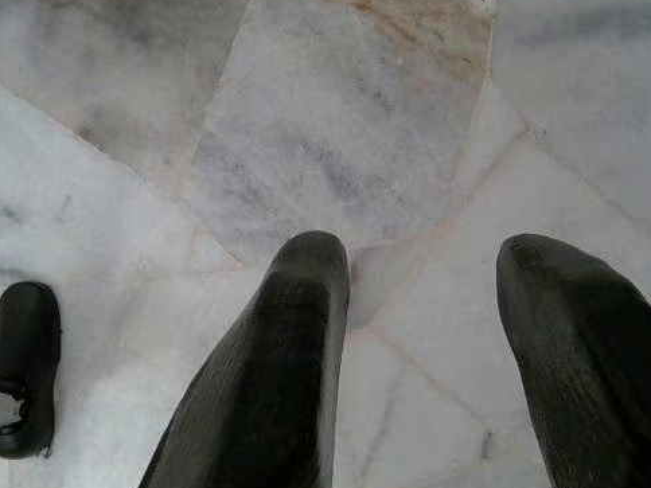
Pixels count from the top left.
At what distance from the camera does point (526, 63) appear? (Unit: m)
0.682
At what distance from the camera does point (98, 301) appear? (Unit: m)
0.661
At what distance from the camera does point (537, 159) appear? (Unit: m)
0.676
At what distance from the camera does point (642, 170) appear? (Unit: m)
0.682
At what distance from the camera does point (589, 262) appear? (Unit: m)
0.079
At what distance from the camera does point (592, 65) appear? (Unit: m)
0.685
